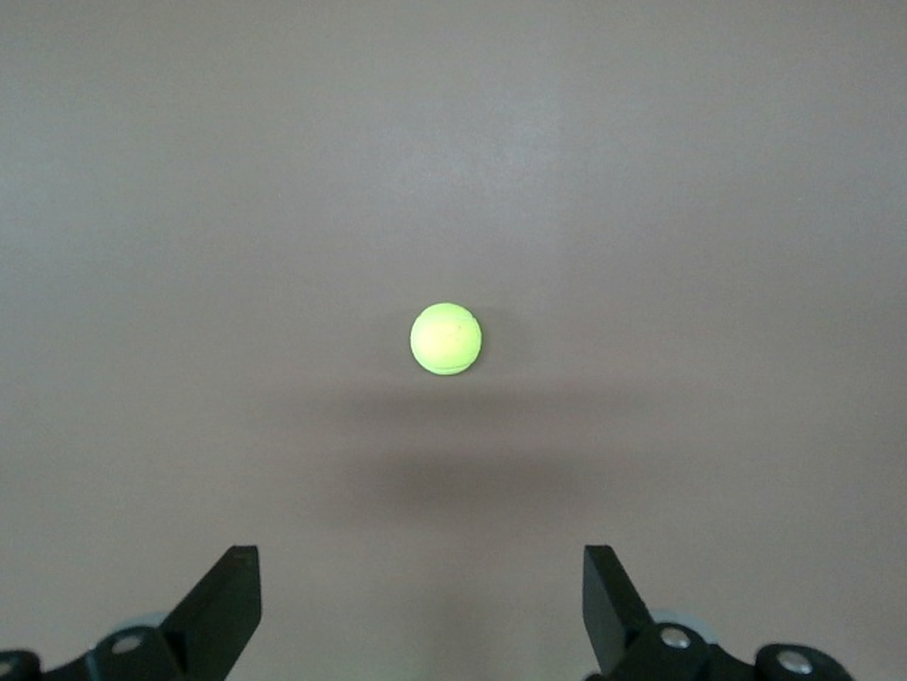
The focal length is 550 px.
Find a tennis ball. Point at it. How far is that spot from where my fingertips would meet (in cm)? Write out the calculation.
Where the fingertips would meet: pixel (423, 554), depth ≈ 16.4 cm
Tennis ball: pixel (445, 339), depth ≈ 48.2 cm
Ahead = object depth − fingertip depth = 48.2 − 16.4 = 31.8 cm
Right of the fingertips ≈ 0.0 cm
Down from the fingertips ≈ -6.8 cm
Straight-line distance = √(ahead² + right² + down²) = √(31.8² + 0.0² + (-6.8)²) = 32.5 cm
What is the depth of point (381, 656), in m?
0.596
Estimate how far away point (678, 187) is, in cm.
50.2
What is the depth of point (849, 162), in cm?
49.2
